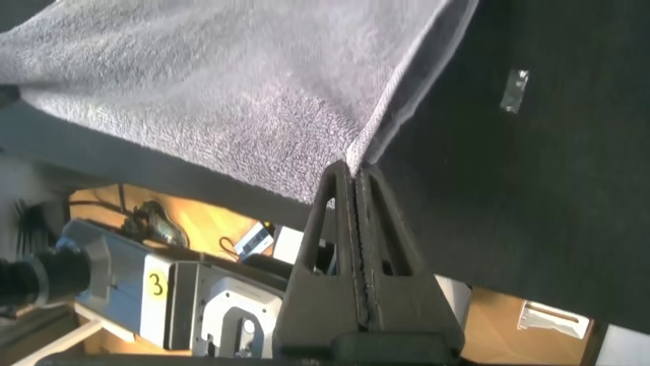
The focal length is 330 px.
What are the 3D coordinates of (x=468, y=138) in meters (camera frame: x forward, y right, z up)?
(0.278, 0.123, 0.041)

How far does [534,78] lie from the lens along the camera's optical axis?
0.249 meters

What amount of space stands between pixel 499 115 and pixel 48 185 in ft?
4.292

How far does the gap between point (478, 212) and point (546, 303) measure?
0.096 metres

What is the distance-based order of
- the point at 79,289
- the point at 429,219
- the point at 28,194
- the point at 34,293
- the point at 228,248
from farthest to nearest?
the point at 228,248, the point at 28,194, the point at 79,289, the point at 34,293, the point at 429,219

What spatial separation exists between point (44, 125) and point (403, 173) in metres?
0.627

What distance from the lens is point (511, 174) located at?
0.886 ft

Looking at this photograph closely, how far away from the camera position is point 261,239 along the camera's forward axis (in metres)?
1.220

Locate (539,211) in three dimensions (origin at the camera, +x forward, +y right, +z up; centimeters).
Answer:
(26.7, 17.7, -2.1)

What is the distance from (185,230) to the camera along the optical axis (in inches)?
61.64

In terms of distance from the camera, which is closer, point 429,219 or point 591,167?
point 591,167

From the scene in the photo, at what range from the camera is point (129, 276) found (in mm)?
517

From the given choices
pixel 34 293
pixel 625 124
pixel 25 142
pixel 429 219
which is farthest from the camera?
pixel 25 142

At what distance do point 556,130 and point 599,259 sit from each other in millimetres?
108

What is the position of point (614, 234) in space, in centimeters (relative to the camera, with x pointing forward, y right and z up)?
(24.9, 22.3, -3.6)

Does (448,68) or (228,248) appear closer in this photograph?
(448,68)

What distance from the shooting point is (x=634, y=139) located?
23.2 cm

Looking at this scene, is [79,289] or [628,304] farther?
[79,289]

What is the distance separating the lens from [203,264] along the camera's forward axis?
483mm

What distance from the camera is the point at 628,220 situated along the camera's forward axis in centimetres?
24.4

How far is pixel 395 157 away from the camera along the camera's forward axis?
0.309 metres

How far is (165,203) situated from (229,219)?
421 millimetres

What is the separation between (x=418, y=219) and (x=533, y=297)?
0.117 meters
